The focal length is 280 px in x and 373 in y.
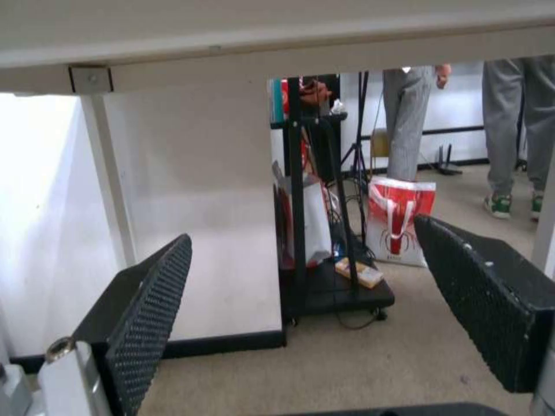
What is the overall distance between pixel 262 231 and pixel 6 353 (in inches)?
34.81

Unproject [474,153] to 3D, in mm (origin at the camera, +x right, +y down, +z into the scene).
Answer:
(2032, -465, 2962)

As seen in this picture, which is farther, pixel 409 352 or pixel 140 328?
pixel 409 352

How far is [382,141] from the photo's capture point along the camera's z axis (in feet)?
6.798

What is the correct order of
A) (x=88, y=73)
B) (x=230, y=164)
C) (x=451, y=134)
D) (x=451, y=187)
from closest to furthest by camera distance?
(x=88, y=73), (x=230, y=164), (x=451, y=187), (x=451, y=134)

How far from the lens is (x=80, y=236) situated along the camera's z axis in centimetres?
84.9

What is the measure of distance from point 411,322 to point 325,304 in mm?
318

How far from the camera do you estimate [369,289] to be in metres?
1.070

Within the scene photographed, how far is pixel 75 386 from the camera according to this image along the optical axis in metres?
0.061

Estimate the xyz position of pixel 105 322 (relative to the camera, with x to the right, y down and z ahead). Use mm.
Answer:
(-46, 22, 74)

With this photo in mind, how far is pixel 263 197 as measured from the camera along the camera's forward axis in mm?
852

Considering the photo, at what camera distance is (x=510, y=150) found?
1.704 m

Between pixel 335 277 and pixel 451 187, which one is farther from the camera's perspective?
pixel 451 187

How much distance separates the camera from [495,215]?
182.3cm

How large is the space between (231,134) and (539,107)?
188.1 cm

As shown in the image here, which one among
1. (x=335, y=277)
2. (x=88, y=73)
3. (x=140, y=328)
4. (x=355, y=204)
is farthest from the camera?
(x=355, y=204)

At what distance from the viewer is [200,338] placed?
0.944m

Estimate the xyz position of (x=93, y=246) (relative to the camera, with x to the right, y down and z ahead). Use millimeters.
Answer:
(-573, 78, 859)

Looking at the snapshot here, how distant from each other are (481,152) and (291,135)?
2913 mm

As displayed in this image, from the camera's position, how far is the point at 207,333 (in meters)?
0.943

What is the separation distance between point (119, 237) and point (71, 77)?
0.308 meters

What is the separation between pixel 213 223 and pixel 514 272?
32.53 inches

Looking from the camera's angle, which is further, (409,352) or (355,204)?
(355,204)
